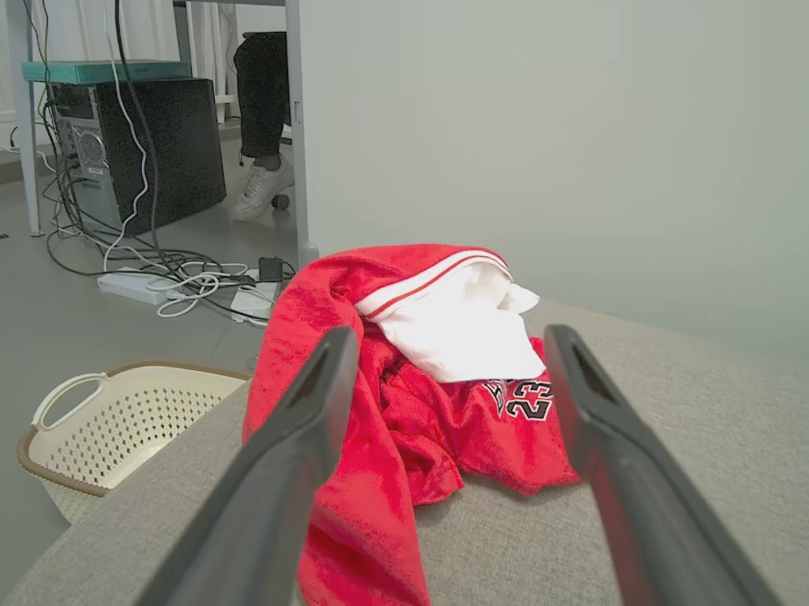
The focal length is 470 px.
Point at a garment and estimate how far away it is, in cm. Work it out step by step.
Position in the image: (262, 73)
Edges: (259, 32), (266, 156)
Apparent size = √((266 - 259)² + (156 - 32)²) = 124 px
Actual size ≈ 40.5 cm
Distance from the camera = focal length × actual size / apparent size = 470 × 40.5 / 124 = 153.5 cm
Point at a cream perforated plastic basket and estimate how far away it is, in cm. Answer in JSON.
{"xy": [82, 451], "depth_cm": 67.8}
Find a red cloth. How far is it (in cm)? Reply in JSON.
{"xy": [434, 430], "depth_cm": 27.7}
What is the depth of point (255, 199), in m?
1.80
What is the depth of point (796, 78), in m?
0.58
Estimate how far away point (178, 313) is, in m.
1.23
